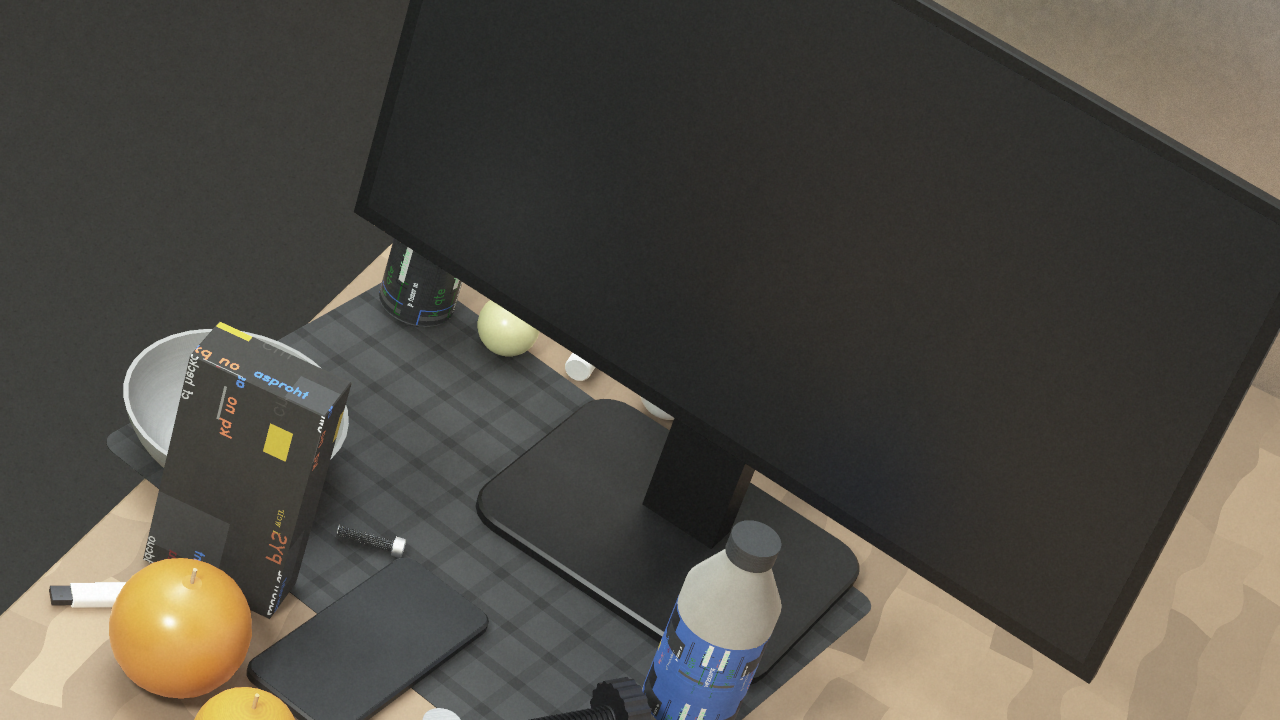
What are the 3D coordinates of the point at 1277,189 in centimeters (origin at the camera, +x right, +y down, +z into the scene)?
(46.4, -12.4, 211.1)

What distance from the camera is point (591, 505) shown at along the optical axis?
1.88 meters

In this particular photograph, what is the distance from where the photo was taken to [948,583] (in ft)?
5.81

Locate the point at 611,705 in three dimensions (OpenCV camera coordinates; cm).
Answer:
(-1.7, 20.4, 170.9)

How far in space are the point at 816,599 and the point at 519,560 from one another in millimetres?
195

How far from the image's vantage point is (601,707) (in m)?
1.71

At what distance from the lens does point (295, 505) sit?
1676 millimetres

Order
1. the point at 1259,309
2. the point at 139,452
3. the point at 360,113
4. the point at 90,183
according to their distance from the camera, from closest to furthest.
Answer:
the point at 1259,309 → the point at 139,452 → the point at 90,183 → the point at 360,113

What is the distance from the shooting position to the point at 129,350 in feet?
10.89

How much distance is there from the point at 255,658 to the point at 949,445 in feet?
1.40

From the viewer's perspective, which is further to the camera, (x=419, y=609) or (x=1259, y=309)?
(x=419, y=609)

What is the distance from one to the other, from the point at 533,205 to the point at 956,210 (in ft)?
0.98

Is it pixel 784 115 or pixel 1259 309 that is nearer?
pixel 1259 309

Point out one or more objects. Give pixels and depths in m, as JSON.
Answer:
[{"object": "box", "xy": [247, 463], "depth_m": 1.672}, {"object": "bolt", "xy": [373, 540], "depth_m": 1.798}]

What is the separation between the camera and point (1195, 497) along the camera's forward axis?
2.08 meters

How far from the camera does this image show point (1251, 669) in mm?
1947

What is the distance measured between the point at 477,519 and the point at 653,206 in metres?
0.24

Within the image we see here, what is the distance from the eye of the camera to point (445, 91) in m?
1.81
